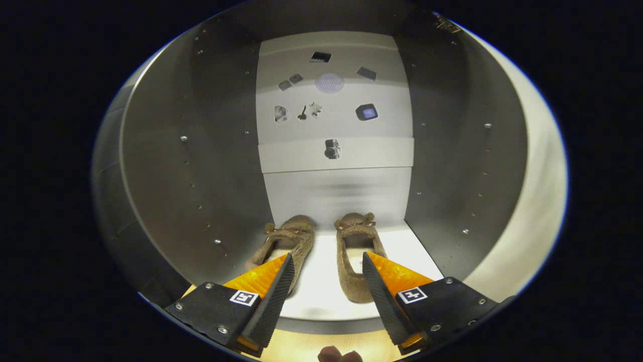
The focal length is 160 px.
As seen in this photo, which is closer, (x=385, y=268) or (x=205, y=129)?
(x=385, y=268)

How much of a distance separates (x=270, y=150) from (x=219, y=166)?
0.139 metres

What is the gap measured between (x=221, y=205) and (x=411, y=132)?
1.274ft

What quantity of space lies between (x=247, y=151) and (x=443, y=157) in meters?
0.351

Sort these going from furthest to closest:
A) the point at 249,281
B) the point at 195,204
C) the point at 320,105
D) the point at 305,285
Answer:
1. the point at 320,105
2. the point at 305,285
3. the point at 195,204
4. the point at 249,281

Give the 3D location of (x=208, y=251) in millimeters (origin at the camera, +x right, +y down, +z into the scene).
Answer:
(-159, 99, 165)

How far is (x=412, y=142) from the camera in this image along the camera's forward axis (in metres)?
0.307

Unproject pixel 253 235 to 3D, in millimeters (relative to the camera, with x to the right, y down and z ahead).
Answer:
(-142, 107, 290)

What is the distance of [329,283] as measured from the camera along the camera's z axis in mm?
227

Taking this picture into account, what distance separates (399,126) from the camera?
301 millimetres

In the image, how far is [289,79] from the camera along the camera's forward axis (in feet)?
0.913

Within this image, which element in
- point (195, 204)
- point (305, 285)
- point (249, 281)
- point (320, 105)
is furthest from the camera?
point (320, 105)

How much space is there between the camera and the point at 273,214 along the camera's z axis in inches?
15.31

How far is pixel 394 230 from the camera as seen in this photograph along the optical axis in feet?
1.152

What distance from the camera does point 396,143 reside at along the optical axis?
1.024 ft

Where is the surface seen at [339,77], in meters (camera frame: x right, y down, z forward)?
(0.029, -0.268, 0.273)

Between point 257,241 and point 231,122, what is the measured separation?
0.265 metres

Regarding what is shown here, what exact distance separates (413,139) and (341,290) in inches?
14.05

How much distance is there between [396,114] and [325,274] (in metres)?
0.381

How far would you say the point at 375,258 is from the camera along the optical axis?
0.127m

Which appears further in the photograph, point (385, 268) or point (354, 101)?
point (354, 101)

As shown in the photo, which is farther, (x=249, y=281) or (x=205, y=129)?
(x=205, y=129)

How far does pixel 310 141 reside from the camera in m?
0.323
